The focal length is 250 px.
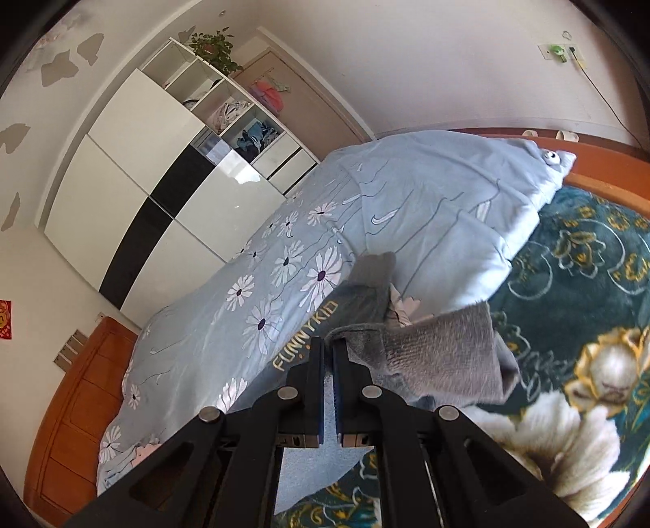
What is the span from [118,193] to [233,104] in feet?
3.795

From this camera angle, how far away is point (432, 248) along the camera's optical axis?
343 mm

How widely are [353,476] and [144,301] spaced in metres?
2.168

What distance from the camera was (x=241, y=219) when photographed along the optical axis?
1748mm

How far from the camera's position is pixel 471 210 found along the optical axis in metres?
0.307

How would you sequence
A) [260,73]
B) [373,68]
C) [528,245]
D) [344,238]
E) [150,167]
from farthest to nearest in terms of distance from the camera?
[260,73], [373,68], [150,167], [344,238], [528,245]

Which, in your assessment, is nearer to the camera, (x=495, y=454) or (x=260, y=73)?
(x=495, y=454)

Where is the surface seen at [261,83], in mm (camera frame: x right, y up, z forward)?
(-779, 2474, 2372)

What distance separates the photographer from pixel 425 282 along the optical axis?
0.320 m

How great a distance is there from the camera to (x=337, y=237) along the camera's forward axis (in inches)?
24.05

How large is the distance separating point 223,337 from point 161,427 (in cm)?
54.5

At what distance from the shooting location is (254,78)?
233.0cm

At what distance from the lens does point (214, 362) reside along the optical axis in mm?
718

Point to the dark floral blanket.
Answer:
(589, 284)

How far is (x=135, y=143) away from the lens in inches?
49.79

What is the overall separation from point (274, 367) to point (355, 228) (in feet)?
1.150

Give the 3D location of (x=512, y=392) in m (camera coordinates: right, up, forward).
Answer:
(0.183, -0.109, 0.171)

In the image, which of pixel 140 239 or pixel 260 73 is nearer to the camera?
pixel 140 239
